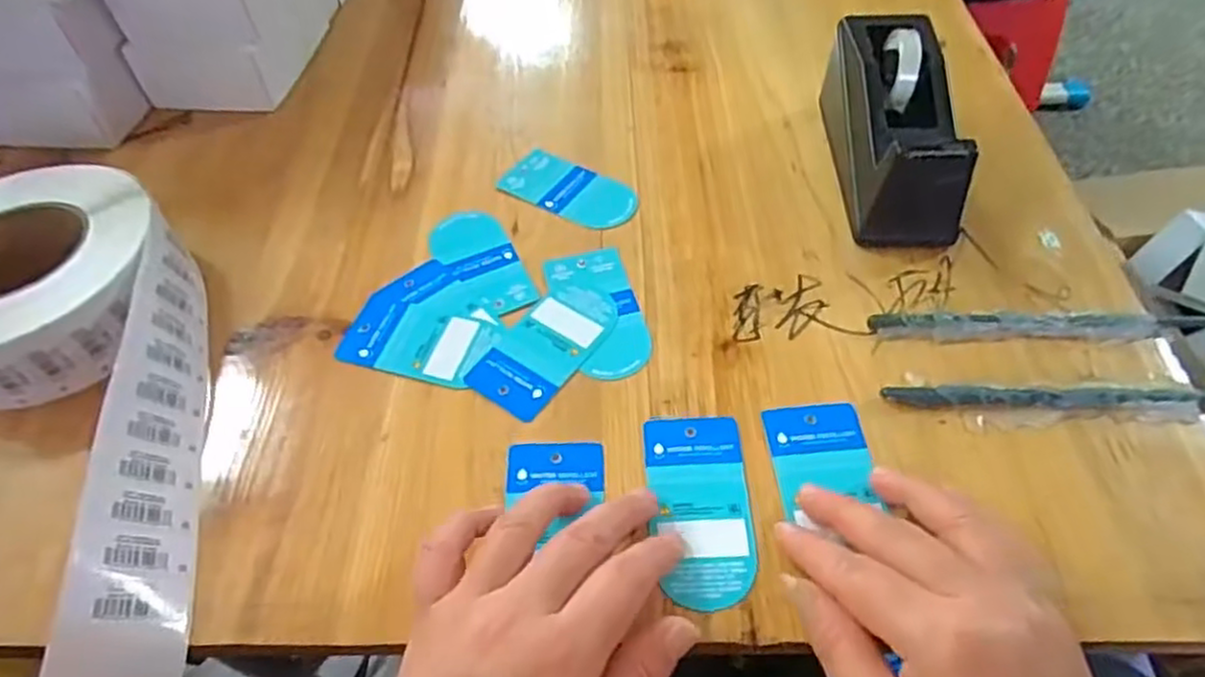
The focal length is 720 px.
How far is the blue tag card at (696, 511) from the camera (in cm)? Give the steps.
Edges: (685, 418), (715, 612)
Actual span: about 9.2 cm
Span in the image = sqrt((715 - 685)^2 + (612 - 418)^2) = 196 px
Depth = focal length * actual span / span in the image = 720 * 9.2 / 196 = 33.8 cm
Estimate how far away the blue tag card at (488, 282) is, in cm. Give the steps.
Edges: (453, 214), (506, 314)
Actual span: about 6.9 cm
Span in the image = sqrt((506 - 453)^2 + (314 - 214)^2) = 113 px
Depth = focal length * actual span / span in the image = 720 * 6.9 / 113 = 44.0 cm
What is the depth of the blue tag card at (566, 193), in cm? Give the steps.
Edges: (510, 167), (633, 217)
Actual span: about 8.8 cm
Span in the image = sqrt((633 - 510)^2 + (217 - 167)^2) = 133 px
Depth = focal length * actual span / span in the image = 720 * 8.8 / 133 = 47.6 cm
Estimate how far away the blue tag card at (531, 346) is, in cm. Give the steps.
Edges: (594, 290), (494, 404)
Actual span: about 8.3 cm
Span in the image = sqrt((594 - 494)^2 + (404 - 290)^2) = 152 px
Depth = focal length * actual span / span in the image = 720 * 8.3 / 152 = 39.3 cm
